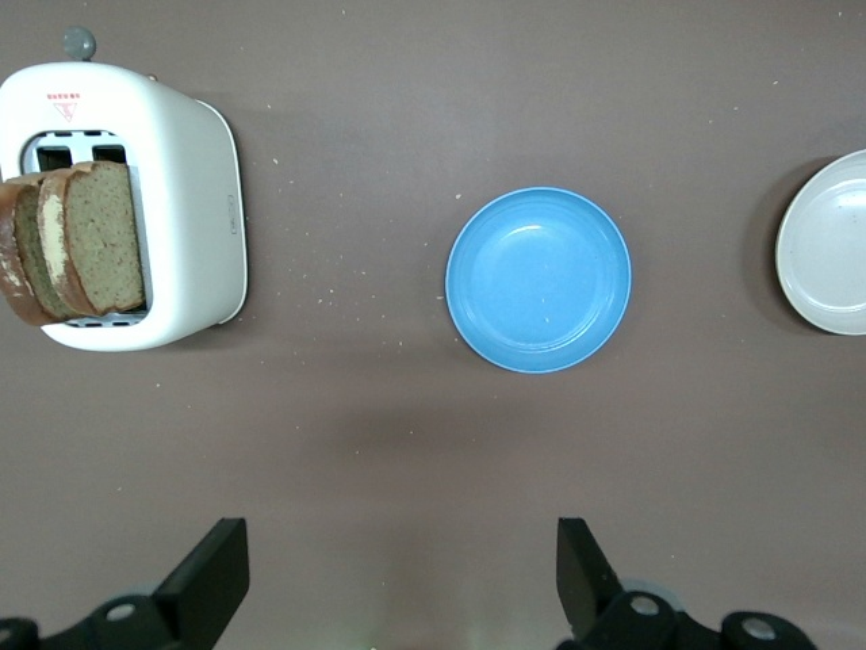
To line the gripper up with the slice near (88, 233), it should move 9 in left and 4 in up.
To center on the toaster, the arm must translate left.
For the TCP to aim directly at the blue plate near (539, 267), the required in-plane correction is 5 in right and 4 in up.
In the gripper's forward direction, the gap from the tips to the toaster measures 9 in.
For the fingertips to be even with the blue plate, the arm must advance 16 in.
To face the toaster head-on, the arm should shift in its camera frame up.
The forward offset of the slice near (88, 233) from the gripper's fingertips along the gripper's axis is 8 in.
